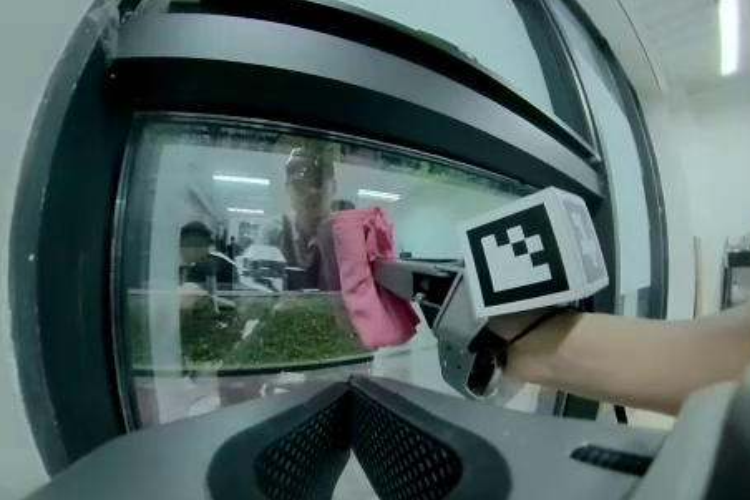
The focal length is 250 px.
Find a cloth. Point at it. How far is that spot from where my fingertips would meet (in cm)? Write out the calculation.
Where the fingertips would meet: at (364, 371), depth ~ 11.0 cm
Cloth: at (364, 293), depth ~ 25.5 cm
Ahead = object depth - fingertip depth = 25.5 - 11.0 = 14.5 cm
Right of the fingertips ~ 0.9 cm
Down from the fingertips ~ -1.6 cm
Straight-line distance = sqrt(ahead**2 + right**2 + down**2) = sqrt(14.5**2 + 0.9**2 + (-1.6)**2) = 14.6 cm
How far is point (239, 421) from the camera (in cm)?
6.7
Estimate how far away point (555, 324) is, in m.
0.141
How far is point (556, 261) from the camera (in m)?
0.116
